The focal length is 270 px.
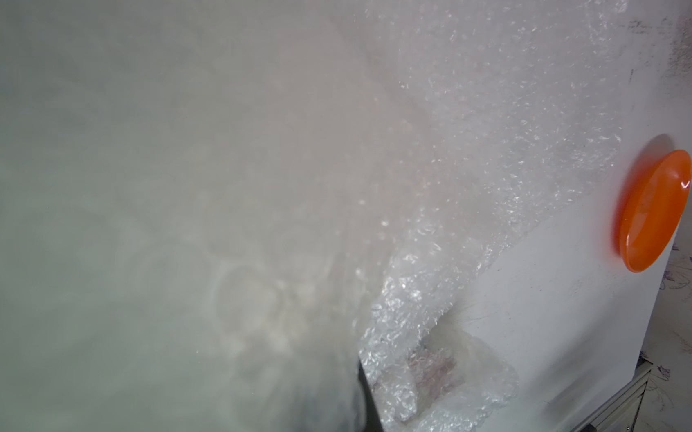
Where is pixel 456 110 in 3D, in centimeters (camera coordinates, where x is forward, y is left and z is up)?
(18.1, -7.3, 6.6)

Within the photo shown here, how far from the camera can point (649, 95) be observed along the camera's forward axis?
0.293 meters

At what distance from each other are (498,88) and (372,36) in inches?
4.07

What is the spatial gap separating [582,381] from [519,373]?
18.9cm

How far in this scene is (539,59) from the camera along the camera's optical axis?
204 millimetres

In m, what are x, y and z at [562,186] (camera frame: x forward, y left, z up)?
(0.265, -0.208, 0.027)

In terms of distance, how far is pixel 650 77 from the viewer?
28.4cm

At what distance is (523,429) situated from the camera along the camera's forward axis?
0.375 meters

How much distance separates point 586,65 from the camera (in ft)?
0.763

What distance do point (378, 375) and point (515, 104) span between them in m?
0.208

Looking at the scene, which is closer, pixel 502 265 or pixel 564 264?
pixel 502 265

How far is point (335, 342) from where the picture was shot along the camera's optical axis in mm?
171

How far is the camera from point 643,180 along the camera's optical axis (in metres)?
0.331

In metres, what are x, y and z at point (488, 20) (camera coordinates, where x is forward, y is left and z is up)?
(0.172, -0.091, 0.117)

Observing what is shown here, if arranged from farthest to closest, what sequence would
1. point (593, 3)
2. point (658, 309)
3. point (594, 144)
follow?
1. point (658, 309)
2. point (594, 144)
3. point (593, 3)

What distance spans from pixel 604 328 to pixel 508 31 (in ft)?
1.435

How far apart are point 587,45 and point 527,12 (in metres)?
0.086

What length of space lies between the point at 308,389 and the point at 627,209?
0.412 m

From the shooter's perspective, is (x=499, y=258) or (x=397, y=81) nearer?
(x=397, y=81)

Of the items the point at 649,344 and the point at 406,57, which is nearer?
the point at 406,57

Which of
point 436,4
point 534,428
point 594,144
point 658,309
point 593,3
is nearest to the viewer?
point 436,4

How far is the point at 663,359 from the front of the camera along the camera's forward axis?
57.0 cm

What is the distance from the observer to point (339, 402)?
143 millimetres
